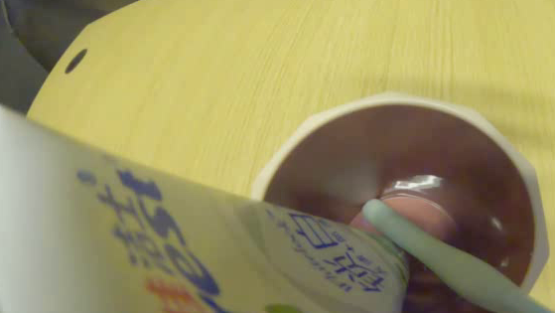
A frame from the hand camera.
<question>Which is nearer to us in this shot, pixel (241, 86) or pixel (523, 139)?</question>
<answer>Looks like pixel (523, 139).</answer>
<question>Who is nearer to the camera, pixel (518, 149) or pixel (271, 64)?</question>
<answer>It's pixel (518, 149).</answer>
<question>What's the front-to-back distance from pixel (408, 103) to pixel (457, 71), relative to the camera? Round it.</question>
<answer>Roughly 0.10 m.</answer>
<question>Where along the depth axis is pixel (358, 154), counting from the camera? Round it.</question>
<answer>Estimated at 0.11 m.</answer>
